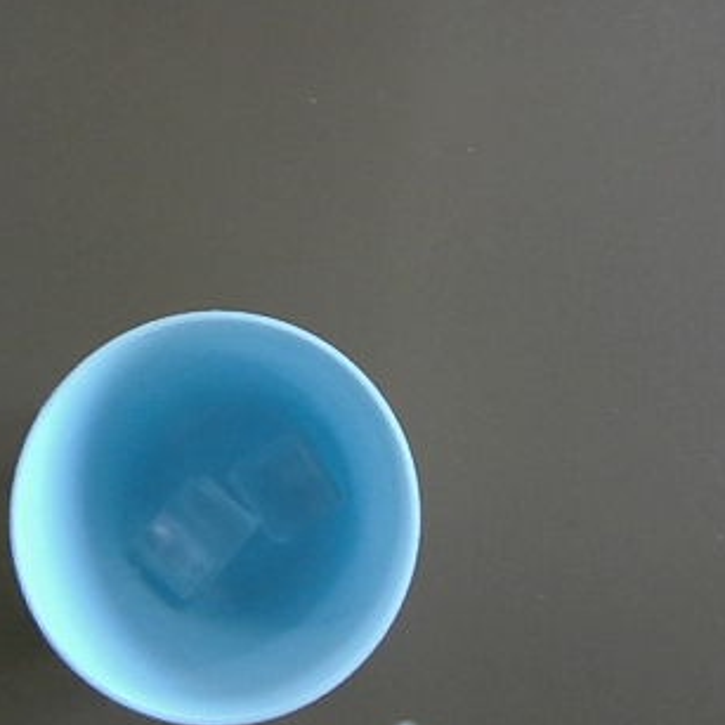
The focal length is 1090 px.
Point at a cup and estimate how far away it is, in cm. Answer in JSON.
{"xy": [216, 497], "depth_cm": 27.5}
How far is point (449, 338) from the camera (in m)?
0.297
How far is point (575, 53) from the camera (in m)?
0.315
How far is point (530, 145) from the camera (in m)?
0.309
